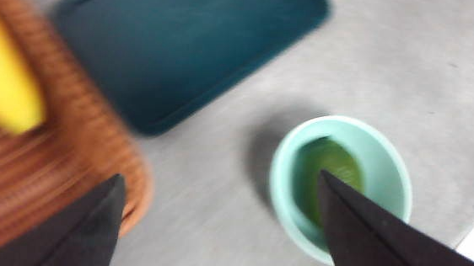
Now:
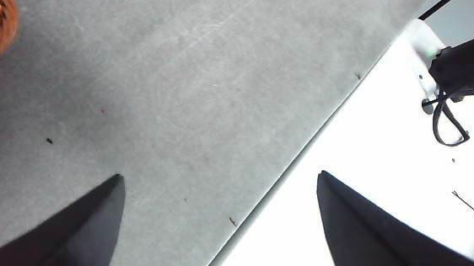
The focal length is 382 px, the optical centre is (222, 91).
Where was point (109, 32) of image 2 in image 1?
[220, 173]
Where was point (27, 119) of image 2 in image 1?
[150, 259]
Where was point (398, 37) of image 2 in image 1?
out of view
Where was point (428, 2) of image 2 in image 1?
out of view
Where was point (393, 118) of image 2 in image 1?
out of view
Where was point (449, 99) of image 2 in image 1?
out of view
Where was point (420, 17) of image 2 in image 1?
out of view
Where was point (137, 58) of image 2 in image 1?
[244, 197]
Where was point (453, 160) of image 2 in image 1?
out of view
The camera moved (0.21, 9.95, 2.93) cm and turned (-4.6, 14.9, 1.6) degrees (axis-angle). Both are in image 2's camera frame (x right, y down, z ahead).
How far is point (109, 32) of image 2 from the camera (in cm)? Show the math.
In image 1: (220, 173)
Lens distortion: small
With the camera's turn undone = (220, 173) rotated by (4.6, -14.9, -1.6) degrees = (121, 145)
Parallax in y = 145 - 32 = 113 px
Pixels from centre = 145 - 91 = 54 px
Depth = (focal length * move down - pixels from centre * move ahead) / parallax = (382 * 9.95 - 54 * 2.93) / 113 = (3800.9 - 158.22) / 113 = 3642.68 / 113 = 32.2 cm
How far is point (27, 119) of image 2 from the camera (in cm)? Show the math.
In image 1: (150, 259)
Lens distortion: small
With the camera's turn undone = (150, 259) rotated by (4.6, -14.9, -1.6) degrees = (48, 239)
Parallax in y = 239 - 119 = 120 px
Pixels from centre = 239 - 91 = 148 px
Depth = (focal length * move down - pixels from centre * move ahead) / parallax = (382 * 9.95 - 148 * 2.93) / 120 = (3800.9 - 433.64) / 120 = 3367.26 / 120 = 28.1 cm
